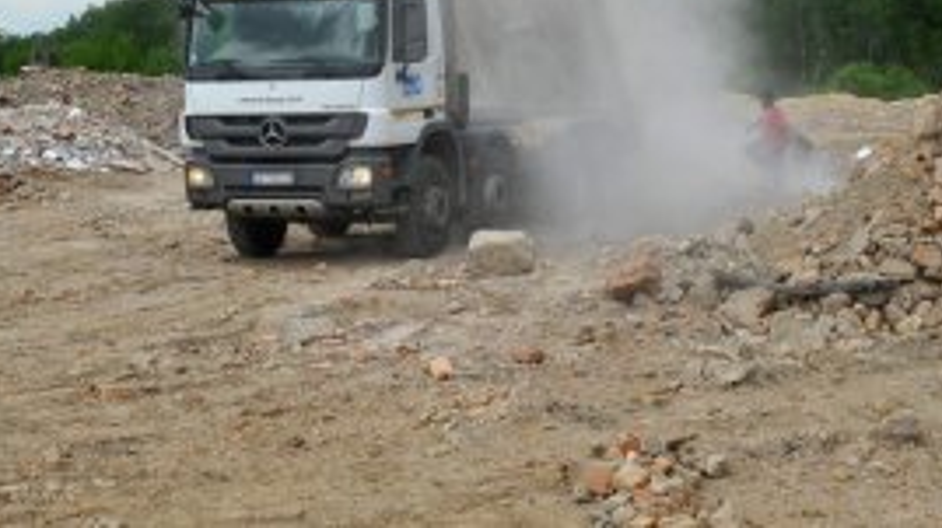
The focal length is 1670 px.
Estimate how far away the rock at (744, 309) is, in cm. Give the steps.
Opposite edges: (721, 314), (776, 299)
Physical size: about 37.7 cm
Size in the image = sqrt((776 - 721)^2 + (314 - 299)^2) = 57 px
Distance = focal length * physical size / size in the image = 1670 * 37.7 / 57 = 1104.5 cm
